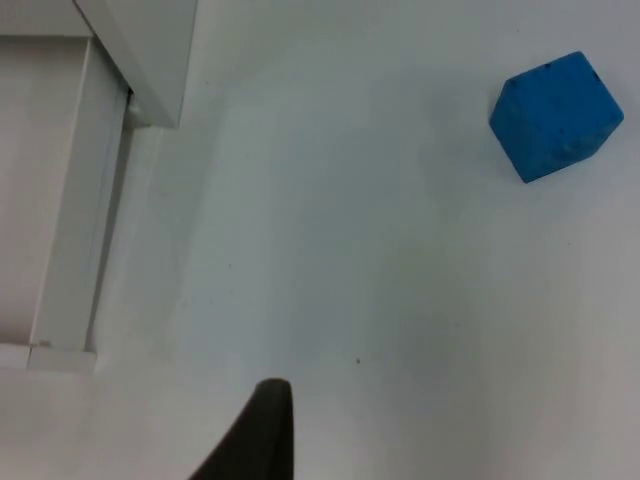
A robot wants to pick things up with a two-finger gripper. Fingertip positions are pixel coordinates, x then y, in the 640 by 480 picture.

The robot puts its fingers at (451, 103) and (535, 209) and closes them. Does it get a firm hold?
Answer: No

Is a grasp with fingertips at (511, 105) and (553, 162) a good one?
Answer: No

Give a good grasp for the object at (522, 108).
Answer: [[492, 87], [610, 164]]

